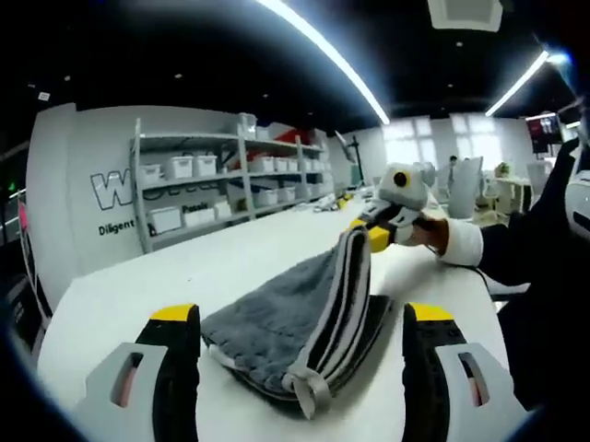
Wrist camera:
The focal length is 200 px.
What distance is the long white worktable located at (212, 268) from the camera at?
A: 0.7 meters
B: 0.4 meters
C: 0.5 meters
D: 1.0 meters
C

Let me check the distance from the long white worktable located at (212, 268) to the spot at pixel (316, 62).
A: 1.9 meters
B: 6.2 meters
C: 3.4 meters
C

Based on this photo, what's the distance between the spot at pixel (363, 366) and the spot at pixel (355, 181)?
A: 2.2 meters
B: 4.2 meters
A

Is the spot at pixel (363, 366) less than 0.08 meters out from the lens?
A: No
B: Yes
A

